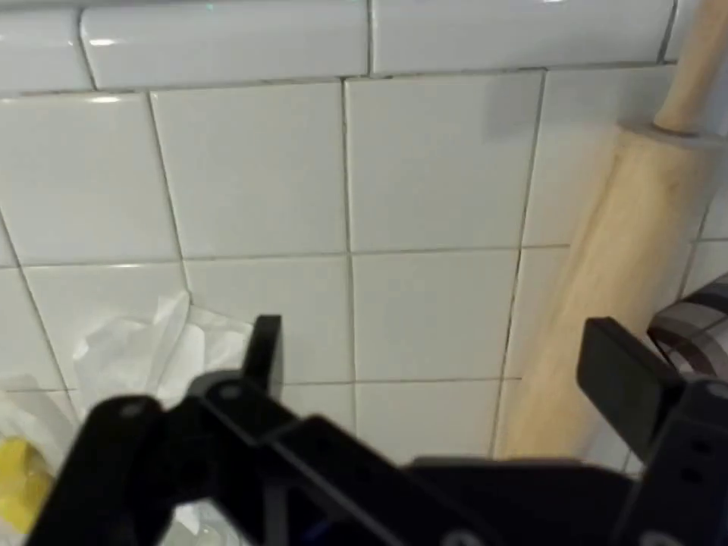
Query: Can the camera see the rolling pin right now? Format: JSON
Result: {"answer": true}
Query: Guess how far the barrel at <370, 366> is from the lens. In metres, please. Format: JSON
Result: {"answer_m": null}
